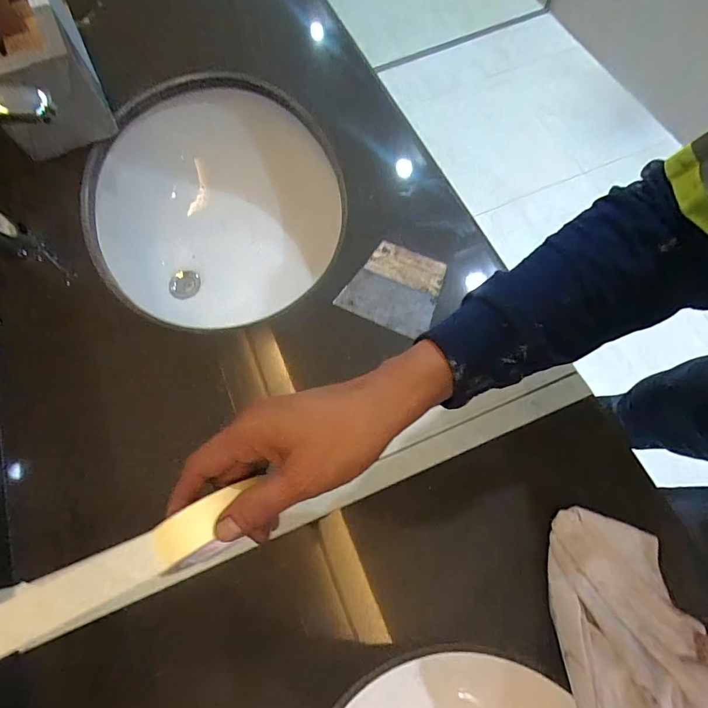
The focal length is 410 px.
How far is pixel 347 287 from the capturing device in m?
0.467

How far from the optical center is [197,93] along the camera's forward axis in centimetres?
62.7

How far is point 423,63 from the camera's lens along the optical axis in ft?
5.823

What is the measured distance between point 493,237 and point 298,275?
3.626 feet

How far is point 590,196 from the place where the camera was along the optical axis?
1660mm

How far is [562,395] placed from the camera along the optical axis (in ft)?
1.361

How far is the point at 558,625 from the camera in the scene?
0.329m

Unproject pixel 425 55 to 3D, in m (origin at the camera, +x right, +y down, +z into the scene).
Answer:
(0.312, -1.301, 1.774)

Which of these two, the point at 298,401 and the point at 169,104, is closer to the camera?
the point at 298,401

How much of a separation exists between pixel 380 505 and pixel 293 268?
457 mm

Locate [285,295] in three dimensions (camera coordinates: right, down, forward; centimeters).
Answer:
(-12.2, -10.5, 73.2)

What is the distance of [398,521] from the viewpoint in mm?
385

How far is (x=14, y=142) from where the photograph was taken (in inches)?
20.67

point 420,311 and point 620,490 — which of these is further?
point 420,311

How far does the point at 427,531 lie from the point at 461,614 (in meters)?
0.071

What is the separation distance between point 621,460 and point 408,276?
0.924 ft

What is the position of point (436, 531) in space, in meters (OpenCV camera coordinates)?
(0.077, 0.166, 0.382)

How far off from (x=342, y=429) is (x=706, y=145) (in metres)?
0.278

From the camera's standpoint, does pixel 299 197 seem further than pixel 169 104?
Yes

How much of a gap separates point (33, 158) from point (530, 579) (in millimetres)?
770

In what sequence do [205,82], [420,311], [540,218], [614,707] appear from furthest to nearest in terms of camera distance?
[540,218]
[205,82]
[420,311]
[614,707]

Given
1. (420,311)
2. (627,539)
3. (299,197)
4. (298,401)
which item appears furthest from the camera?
(299,197)

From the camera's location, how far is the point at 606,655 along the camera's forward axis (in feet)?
1.037
